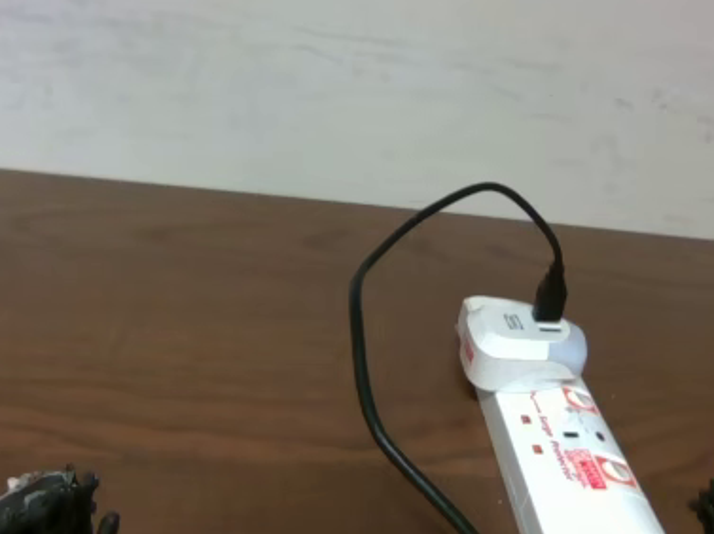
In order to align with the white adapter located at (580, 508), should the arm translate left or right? For the white adapter located at (580, 508), it's right.
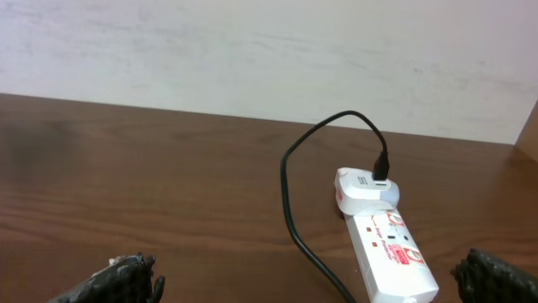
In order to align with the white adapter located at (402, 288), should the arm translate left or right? For the white adapter located at (402, 288), it's right.
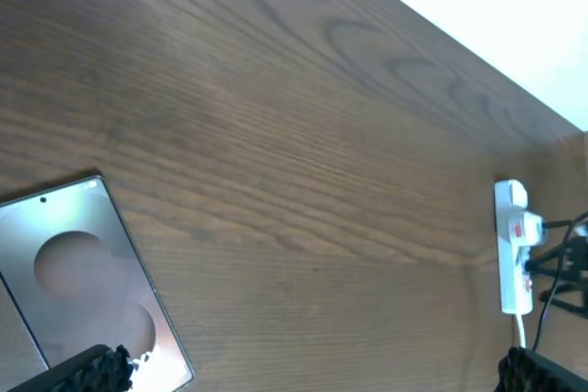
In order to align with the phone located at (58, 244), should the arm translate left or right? For the phone located at (58, 244), it's left.
